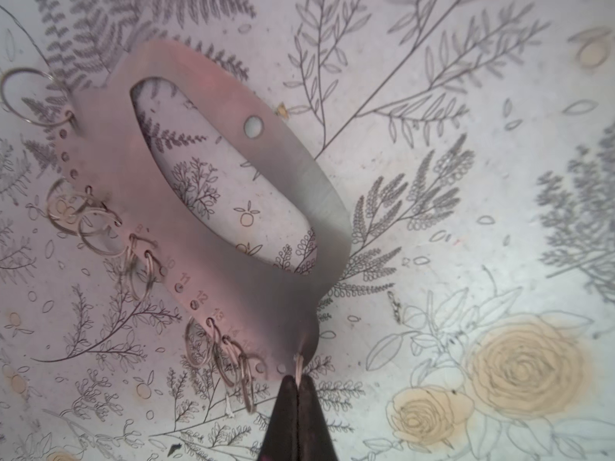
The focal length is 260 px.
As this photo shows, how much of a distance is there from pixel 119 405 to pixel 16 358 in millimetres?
76

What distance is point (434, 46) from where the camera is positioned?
0.296ft

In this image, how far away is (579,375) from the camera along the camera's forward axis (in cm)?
9.5

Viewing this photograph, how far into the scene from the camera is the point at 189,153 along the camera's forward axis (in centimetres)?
11.1

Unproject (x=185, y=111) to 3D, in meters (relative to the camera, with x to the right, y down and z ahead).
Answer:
(-0.052, -0.046, 0.108)

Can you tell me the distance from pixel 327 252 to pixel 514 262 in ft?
0.219

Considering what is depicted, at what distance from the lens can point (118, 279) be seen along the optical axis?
0.126 metres

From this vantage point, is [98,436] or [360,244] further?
[98,436]

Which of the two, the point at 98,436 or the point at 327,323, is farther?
the point at 98,436

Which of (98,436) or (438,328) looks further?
(98,436)

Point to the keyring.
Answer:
[131, 257]

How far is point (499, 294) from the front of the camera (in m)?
0.096

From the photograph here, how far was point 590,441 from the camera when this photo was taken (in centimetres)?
9.7

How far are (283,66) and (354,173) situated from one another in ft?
0.152

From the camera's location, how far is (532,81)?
0.285 feet

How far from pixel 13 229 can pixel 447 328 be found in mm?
220

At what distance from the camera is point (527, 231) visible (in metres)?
0.092

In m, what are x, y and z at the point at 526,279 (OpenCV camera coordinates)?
(0.078, 0.016, 0.094)
